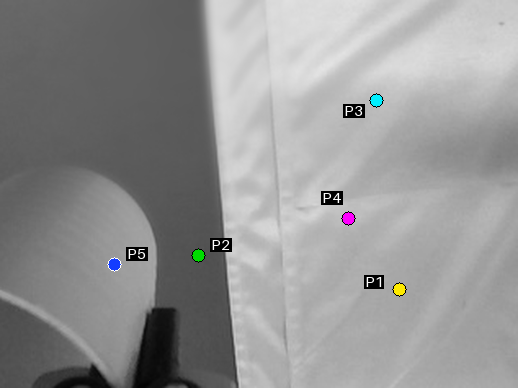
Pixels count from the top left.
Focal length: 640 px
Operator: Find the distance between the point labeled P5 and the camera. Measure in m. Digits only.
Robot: 0.146
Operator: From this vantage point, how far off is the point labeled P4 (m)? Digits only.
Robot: 0.490
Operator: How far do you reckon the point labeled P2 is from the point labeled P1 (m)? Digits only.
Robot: 0.156
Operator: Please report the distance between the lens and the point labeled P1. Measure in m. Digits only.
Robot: 0.510
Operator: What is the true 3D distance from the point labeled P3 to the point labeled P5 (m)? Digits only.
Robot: 0.346
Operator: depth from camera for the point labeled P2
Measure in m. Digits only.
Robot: 0.500
